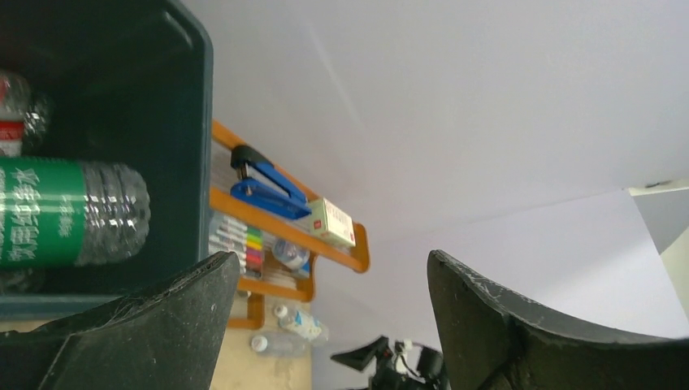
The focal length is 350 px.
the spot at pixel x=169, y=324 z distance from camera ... 9.0 cm.
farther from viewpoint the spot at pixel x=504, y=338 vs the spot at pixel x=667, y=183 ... The spot at pixel x=667, y=183.
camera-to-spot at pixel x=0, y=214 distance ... 16.5 cm.
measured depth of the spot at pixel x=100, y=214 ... 19.9 cm.
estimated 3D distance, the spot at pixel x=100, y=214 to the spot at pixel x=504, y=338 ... 21.6 cm.
